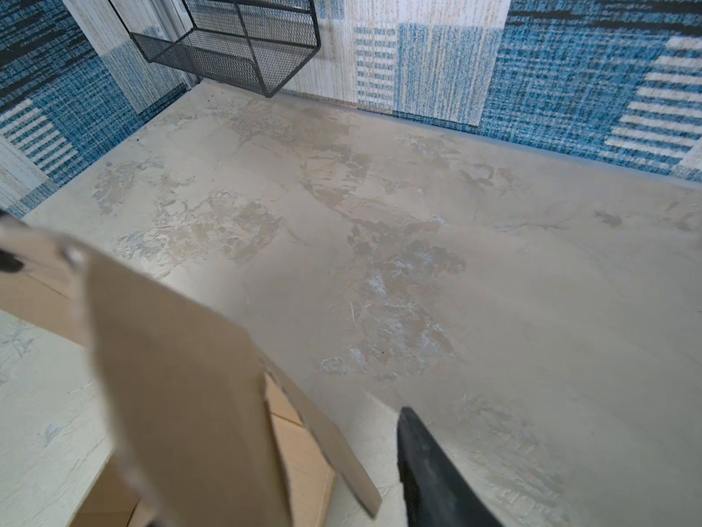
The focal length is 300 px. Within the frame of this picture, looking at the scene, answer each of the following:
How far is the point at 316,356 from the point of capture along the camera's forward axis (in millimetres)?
275

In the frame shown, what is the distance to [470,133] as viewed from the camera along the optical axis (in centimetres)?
43.8

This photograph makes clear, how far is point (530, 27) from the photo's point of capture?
33.9 centimetres

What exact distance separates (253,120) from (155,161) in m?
0.18

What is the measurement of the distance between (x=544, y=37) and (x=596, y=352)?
30.6 cm

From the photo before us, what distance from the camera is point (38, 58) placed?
1.466 ft

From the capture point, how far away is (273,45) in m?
0.46

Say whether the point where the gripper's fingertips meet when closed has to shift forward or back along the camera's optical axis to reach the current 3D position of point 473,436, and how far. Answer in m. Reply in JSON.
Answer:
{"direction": "forward", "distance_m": 0.139}

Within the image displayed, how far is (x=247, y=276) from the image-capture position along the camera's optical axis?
0.33 meters

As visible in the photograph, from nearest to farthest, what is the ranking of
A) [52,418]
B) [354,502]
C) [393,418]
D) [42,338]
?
[354,502] → [393,418] → [52,418] → [42,338]

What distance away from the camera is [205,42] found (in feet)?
1.73

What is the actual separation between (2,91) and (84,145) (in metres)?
0.13

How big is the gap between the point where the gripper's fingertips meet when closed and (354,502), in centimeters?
16.7

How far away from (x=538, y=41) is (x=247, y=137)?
40.2 cm

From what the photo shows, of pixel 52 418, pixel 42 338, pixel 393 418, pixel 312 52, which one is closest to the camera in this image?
pixel 393 418

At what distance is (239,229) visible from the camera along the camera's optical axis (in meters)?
0.37

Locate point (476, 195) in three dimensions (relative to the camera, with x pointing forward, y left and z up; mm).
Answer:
(358, -143, 74)

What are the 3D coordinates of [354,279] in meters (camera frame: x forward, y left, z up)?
(0.315, -0.002, -0.015)

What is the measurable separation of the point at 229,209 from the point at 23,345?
0.920 ft

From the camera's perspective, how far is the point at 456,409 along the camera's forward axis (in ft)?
0.80

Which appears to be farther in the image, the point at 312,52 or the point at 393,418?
the point at 312,52

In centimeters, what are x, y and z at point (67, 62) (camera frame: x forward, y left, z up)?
(47.8, 50.9, 33.8)

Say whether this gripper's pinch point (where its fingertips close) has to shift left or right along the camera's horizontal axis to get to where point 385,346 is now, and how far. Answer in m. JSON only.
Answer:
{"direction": "right", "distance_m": 0.040}

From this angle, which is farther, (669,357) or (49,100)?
(49,100)

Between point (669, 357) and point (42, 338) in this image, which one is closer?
point (669, 357)

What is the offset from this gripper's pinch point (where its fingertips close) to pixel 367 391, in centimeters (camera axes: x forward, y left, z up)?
(16.2, -2.2, -5.2)

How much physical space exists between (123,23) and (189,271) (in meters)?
0.51
